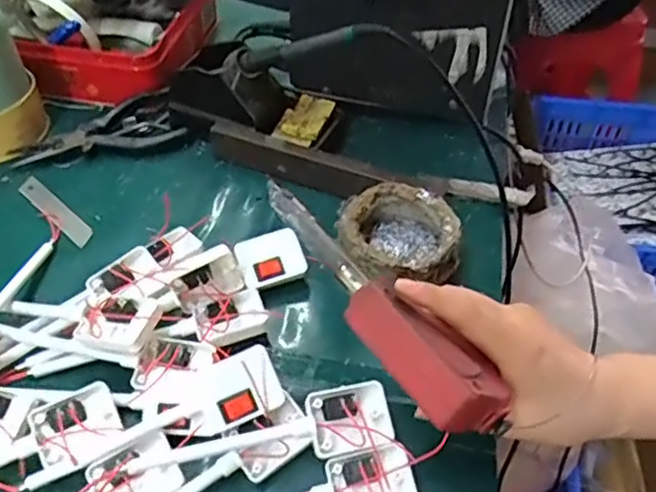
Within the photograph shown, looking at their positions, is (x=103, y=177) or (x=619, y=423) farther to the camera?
(x=103, y=177)

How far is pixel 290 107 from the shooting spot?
0.598 m

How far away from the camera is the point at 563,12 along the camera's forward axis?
117.1 centimetres

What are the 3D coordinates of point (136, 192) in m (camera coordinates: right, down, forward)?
(-0.161, -0.045, 0.549)

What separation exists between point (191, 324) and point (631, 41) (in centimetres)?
124.3

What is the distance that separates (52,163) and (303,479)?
0.359m

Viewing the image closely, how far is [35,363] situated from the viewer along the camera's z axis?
1.384 feet

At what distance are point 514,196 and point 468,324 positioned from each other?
241mm

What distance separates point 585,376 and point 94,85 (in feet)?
1.610

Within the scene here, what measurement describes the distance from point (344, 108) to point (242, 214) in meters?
0.141

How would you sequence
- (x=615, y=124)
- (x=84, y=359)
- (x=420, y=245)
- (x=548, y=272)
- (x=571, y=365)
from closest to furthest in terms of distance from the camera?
1. (x=571, y=365)
2. (x=84, y=359)
3. (x=420, y=245)
4. (x=548, y=272)
5. (x=615, y=124)

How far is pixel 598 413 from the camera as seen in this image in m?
0.359

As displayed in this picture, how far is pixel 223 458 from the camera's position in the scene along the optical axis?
0.376 meters

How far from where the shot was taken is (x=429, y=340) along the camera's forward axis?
317 millimetres

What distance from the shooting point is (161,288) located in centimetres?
42.4

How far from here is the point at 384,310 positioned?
1.069 ft

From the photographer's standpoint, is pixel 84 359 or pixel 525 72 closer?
pixel 84 359

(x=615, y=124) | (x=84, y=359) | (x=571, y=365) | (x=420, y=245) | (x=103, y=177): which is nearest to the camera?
(x=571, y=365)

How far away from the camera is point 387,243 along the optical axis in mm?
495

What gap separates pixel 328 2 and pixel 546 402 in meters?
0.363

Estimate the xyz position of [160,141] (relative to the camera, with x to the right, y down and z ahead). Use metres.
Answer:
(-0.149, -0.093, 0.581)

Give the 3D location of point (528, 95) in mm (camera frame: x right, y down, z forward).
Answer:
(362, -272, 1176)
